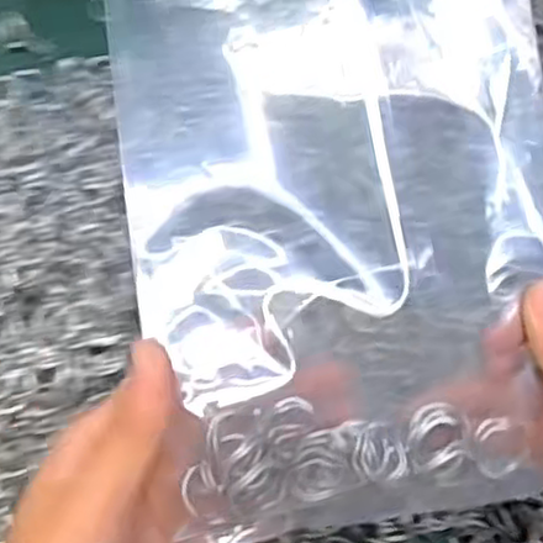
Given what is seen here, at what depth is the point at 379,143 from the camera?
0.288m

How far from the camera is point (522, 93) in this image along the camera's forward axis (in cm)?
30.0

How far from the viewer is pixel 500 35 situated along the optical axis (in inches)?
11.68

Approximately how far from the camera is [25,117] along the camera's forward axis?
0.495 m

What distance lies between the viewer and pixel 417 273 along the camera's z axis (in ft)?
1.489

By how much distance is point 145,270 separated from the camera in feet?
0.930

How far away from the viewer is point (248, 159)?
0.287 metres

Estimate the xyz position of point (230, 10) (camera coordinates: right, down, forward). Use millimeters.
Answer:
(-13, -86, 292)

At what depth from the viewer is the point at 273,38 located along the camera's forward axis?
0.291 m

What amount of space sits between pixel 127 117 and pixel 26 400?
0.183m

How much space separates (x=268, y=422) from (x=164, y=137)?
100 millimetres

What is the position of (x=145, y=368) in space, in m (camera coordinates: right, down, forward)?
(-0.036, 0.028, 0.251)

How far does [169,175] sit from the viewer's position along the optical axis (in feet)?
0.941

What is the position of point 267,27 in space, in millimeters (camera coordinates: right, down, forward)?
(-1, -80, 291)
